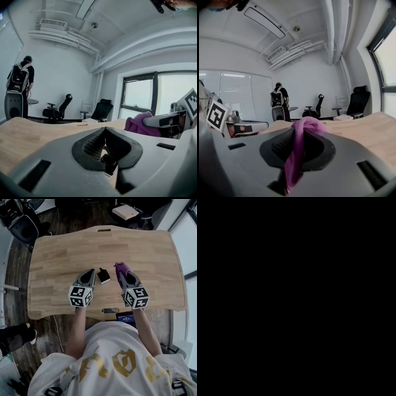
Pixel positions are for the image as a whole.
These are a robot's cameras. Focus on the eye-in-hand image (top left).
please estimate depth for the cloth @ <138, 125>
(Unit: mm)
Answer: 146 mm
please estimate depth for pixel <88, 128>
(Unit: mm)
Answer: 475 mm
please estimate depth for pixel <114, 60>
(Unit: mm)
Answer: 1260 mm
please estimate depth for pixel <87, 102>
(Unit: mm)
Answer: 2224 mm
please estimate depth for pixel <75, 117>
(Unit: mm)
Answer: 2025 mm
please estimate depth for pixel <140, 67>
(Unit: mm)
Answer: 972 mm
